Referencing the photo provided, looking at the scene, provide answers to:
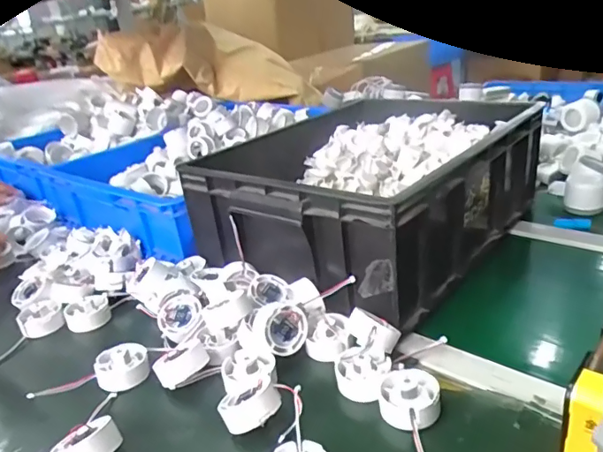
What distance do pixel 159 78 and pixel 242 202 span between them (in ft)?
2.867

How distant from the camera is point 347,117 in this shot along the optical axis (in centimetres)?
92.6

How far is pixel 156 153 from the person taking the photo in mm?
1061

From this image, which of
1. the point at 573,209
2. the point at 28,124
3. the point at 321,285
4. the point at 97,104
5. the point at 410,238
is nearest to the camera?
the point at 410,238

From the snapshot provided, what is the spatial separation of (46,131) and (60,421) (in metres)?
0.945

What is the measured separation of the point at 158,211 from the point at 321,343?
0.323m

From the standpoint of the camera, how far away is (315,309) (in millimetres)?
576

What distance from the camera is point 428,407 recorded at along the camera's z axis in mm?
446

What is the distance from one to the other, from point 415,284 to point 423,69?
5.820 feet

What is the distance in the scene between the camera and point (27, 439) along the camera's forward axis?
0.513 metres

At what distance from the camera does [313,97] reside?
1487 millimetres

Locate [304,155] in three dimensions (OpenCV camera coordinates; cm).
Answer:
(0.5, -11.8, 85.2)

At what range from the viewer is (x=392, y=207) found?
1.610ft

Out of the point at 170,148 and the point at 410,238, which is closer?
the point at 410,238

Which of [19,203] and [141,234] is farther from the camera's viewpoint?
[19,203]

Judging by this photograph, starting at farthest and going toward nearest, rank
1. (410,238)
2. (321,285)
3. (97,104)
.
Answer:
(97,104)
(321,285)
(410,238)

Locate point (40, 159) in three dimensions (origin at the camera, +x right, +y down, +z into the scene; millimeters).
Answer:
(-640, -164, 1245)

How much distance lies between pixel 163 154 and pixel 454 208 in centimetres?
67.0

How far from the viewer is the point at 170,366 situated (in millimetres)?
524

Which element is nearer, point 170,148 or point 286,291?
point 286,291

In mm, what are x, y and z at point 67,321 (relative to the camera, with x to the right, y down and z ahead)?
(-305, 125, 663)

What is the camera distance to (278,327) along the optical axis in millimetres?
535

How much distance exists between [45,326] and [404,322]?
0.464 metres
